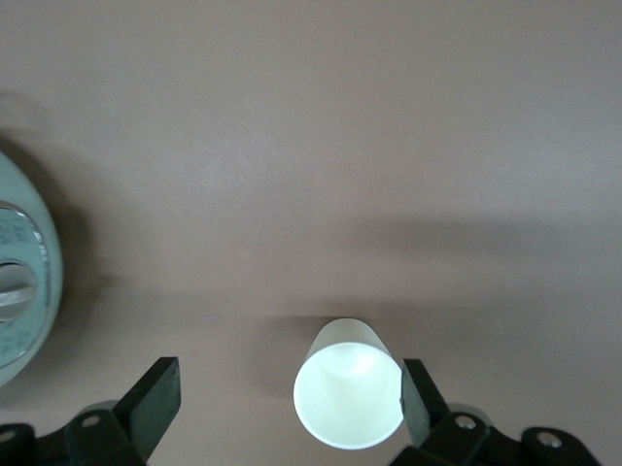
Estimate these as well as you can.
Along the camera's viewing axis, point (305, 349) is 34 centimetres out.
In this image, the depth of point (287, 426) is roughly 35 centimetres.
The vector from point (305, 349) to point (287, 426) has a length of 8 centimetres.
